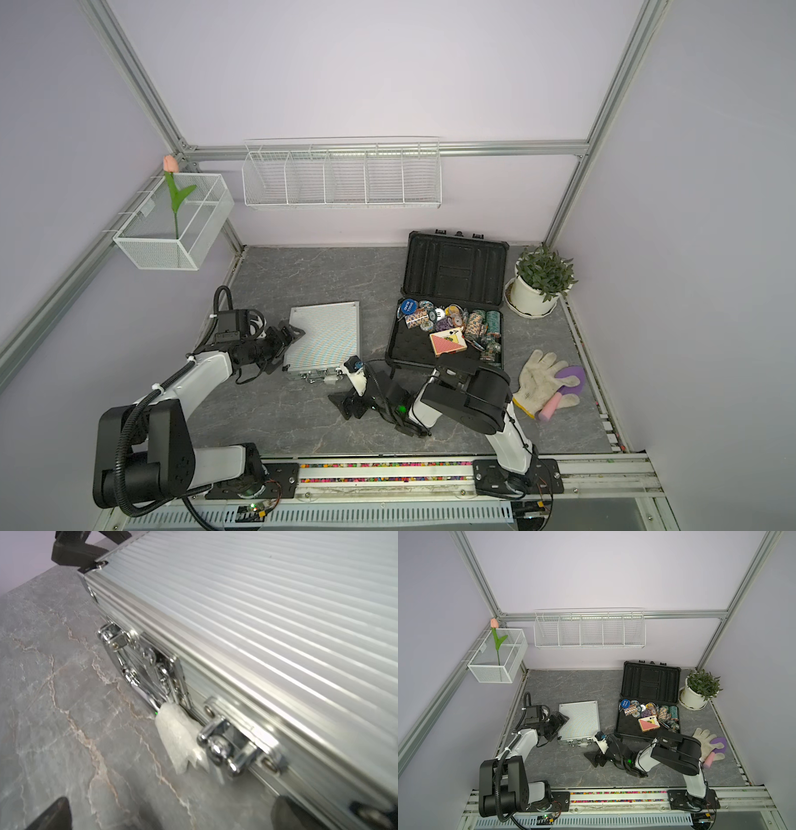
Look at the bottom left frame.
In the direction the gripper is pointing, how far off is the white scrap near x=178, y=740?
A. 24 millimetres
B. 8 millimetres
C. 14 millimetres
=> A.
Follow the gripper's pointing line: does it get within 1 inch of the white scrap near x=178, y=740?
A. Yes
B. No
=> A.
